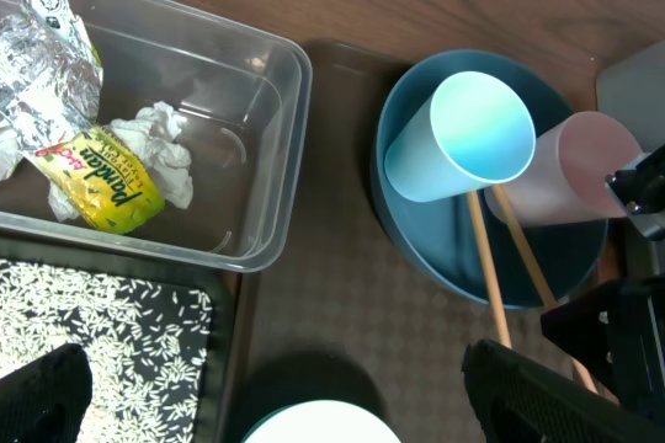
(1) how far is the pink cup in front of gripper along the direction its pointing
Round it.
Solution: Approximately 17 cm
(2) How much do the fingers need to go left or right to get in line with the pink cup? Round it.
Solution: Right 19 cm
